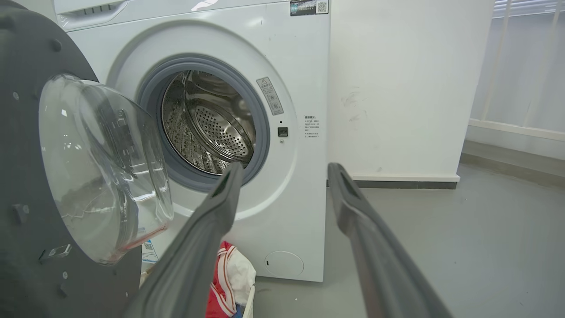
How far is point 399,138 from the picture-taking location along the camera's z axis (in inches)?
40.19

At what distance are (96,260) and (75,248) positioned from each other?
43mm

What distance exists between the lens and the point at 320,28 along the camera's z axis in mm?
385

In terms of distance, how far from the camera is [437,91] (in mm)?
917

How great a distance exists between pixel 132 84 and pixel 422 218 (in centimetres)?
110.4

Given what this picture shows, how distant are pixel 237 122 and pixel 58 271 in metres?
0.732

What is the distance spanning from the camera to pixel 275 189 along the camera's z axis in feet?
1.796

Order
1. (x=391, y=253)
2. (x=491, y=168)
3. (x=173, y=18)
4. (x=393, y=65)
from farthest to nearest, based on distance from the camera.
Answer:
1. (x=491, y=168)
2. (x=393, y=65)
3. (x=173, y=18)
4. (x=391, y=253)

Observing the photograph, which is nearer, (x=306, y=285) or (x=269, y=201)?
(x=269, y=201)

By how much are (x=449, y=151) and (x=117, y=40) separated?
4.230 ft

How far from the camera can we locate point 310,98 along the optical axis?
17.08 inches

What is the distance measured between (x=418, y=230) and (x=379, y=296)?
962mm

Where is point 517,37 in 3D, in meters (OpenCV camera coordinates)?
(1.206, -0.600, 1.025)

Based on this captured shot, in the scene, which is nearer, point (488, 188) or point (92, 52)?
point (92, 52)

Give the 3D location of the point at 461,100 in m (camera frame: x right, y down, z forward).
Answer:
(0.779, -0.238, 0.913)

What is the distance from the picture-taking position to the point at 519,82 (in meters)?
1.082

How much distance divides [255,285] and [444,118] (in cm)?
102.8

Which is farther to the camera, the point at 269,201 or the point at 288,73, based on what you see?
the point at 269,201

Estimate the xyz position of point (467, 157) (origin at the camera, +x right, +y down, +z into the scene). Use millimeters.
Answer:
(1140, 8, 1291)

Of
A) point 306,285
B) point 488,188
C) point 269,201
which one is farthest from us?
point 488,188

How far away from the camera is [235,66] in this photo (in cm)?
45.1

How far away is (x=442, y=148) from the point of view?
1004 millimetres

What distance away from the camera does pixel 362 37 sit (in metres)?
0.887
